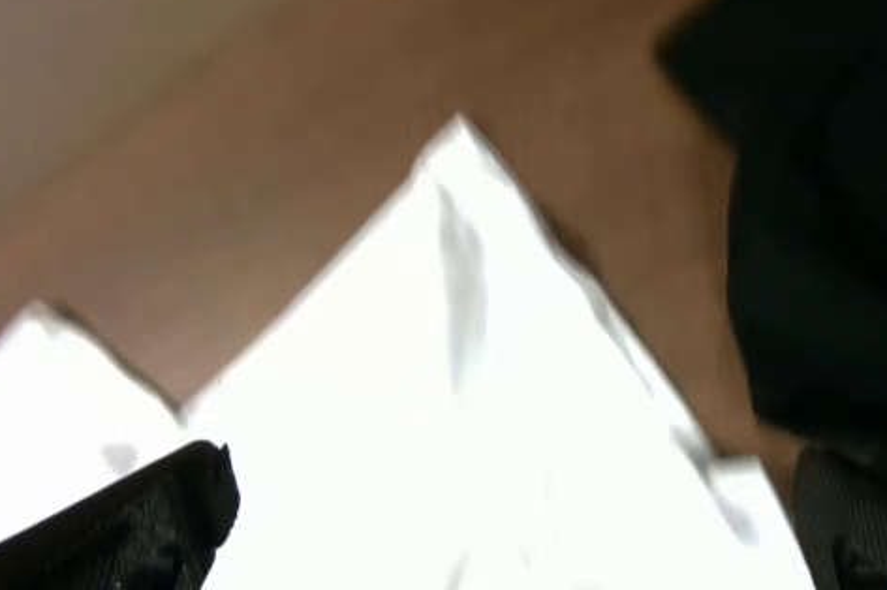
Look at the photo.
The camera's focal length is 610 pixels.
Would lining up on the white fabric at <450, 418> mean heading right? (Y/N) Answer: N.
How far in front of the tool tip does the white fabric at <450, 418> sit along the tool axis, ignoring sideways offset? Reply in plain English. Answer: The white fabric at <450, 418> lies ahead of the gripper tips, along the gripper axis, by 6 inches.
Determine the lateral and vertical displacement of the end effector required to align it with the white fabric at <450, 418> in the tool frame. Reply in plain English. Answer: The in-plane displacement from the gripper axis to the white fabric at <450, 418> amounts to 1 inch left and 5 inches down.
